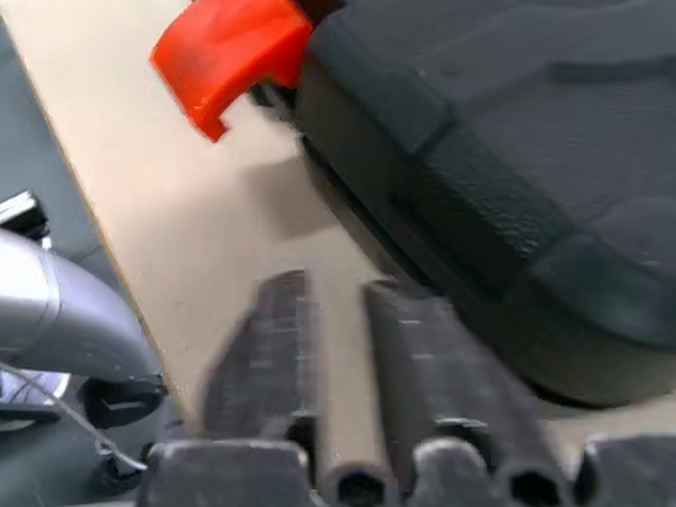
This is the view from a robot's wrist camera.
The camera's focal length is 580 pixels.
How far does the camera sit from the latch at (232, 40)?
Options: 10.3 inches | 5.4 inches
5.4 inches
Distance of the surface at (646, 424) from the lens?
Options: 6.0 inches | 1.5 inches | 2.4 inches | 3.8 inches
6.0 inches
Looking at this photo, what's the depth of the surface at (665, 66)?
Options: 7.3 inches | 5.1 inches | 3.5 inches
5.1 inches
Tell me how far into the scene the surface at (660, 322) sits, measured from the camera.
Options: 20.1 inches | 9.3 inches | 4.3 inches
4.3 inches
